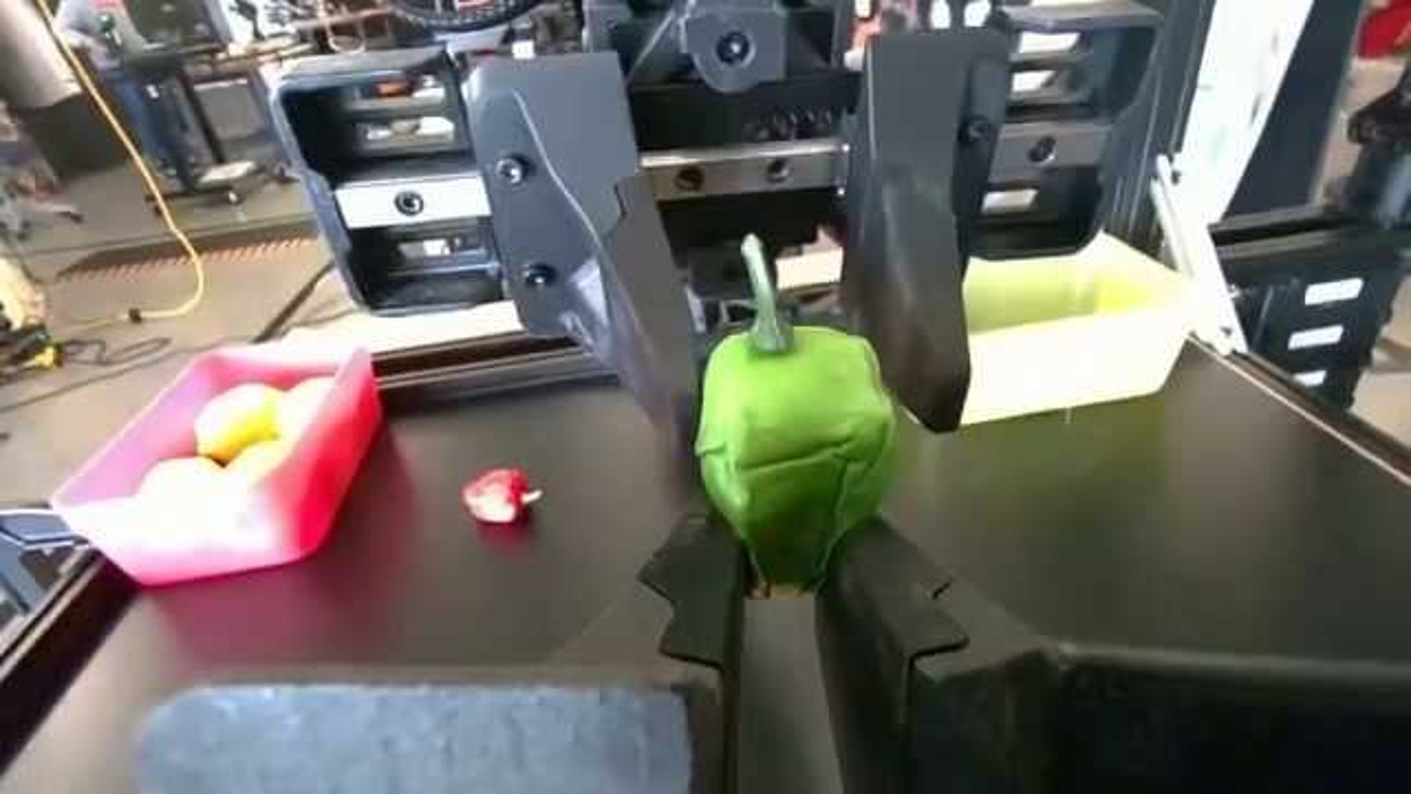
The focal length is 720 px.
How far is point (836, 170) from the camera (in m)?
0.160
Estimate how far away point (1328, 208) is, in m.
0.630
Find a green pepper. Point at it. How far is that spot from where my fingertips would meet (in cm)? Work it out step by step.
Where the fingertips would meet: pixel (776, 528), depth ≈ 11.0 cm
Green pepper: pixel (796, 442), depth ≈ 8.4 cm
Forward = object depth - fingertip depth = 8.4 - 11.0 = -2.6 cm
Right of the fingertips ≈ 0.0 cm
Down from the fingertips ≈ -1.4 cm
Total distance = √(forward² + right² + down²) = √((-2.6)² + 0.0² + (-1.4)²) = 3.0 cm
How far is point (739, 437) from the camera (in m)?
0.083
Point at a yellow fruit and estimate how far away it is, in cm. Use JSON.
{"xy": [237, 426], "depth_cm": 47.5}
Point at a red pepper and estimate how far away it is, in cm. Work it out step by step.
Location: (497, 495)
Edges: (475, 517), (523, 475)
Size in the image = √((523 - 475)² + (517 - 475)²) = 64 px
True size ≈ 3.8 cm
Distance = focal length · true size / size in the image = 720 · 3.8 / 64 = 42.8 cm
